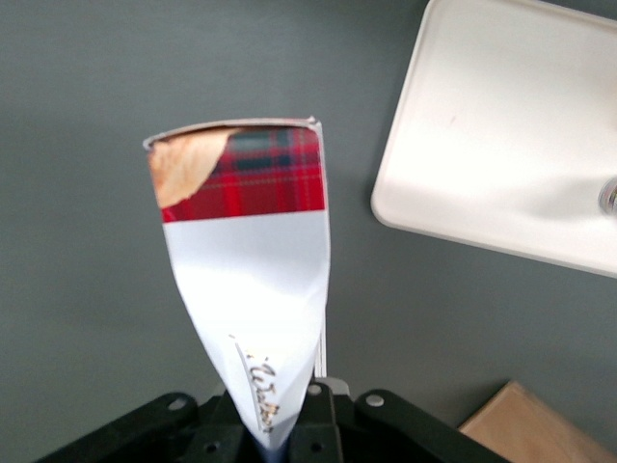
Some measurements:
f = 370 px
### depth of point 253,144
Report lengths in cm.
8.3

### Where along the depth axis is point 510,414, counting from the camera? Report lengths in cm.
54.2

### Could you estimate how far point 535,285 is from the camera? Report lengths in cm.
50.2

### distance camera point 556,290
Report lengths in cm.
50.4

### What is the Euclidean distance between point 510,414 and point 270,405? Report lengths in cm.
58.4

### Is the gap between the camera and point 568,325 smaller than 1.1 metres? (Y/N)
Y

